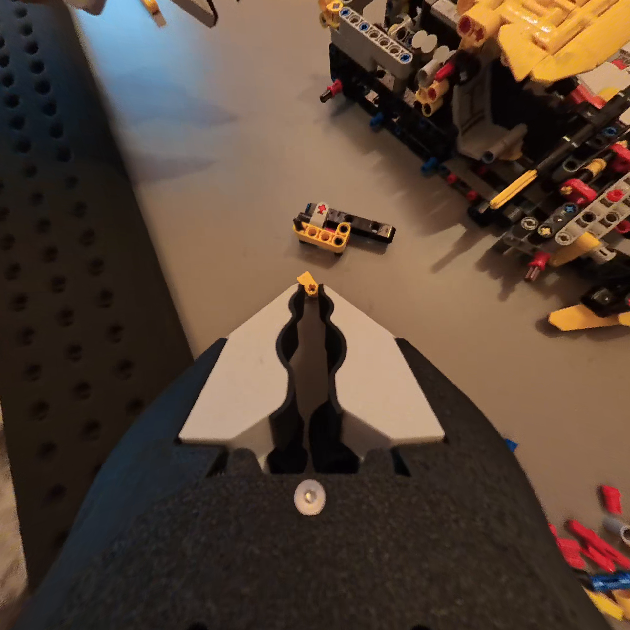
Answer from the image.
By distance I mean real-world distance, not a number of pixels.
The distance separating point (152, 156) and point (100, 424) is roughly 181 mm.
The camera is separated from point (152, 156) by 192 mm.
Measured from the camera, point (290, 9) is 211 mm away.
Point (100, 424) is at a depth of 133 mm.
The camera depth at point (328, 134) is 182 mm.
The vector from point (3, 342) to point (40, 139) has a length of 136 mm.
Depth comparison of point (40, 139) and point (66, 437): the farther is point (40, 139).
